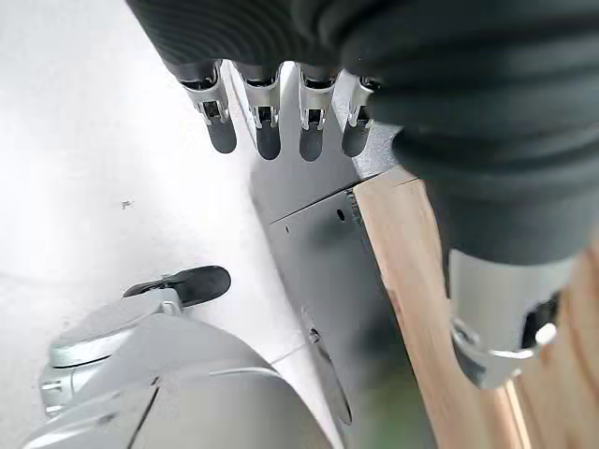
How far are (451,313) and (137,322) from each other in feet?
0.89

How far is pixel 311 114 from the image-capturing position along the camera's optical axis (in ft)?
0.53

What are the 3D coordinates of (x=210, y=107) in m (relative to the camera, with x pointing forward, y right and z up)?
(0.138, -0.045, 0.063)

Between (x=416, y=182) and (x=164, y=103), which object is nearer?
(x=416, y=182)

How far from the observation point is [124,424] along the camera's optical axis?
12.3 centimetres

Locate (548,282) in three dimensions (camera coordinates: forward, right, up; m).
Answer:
(0.058, 0.048, -0.008)

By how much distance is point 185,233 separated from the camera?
0.66 metres

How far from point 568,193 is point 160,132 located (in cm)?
75.3

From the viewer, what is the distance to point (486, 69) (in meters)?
0.04

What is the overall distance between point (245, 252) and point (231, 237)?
0.05 metres

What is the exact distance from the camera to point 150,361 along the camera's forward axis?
0.557 ft

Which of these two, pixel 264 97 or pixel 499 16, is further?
pixel 264 97

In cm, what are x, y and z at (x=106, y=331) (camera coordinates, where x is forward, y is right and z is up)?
(25.6, -17.4, -7.9)

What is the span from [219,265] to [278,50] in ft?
2.03

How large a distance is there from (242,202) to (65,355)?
1.435 ft

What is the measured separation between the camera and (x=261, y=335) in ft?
2.12

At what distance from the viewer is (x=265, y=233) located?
2.083ft

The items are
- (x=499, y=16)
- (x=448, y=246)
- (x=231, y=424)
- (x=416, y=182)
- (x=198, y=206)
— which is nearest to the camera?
(x=499, y=16)

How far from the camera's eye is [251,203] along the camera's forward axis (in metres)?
0.64

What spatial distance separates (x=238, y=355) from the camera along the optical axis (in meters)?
0.18

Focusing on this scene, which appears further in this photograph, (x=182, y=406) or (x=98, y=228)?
(x=98, y=228)

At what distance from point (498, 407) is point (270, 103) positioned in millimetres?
202

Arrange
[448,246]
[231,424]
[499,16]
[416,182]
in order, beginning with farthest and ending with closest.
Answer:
[416,182]
[231,424]
[448,246]
[499,16]
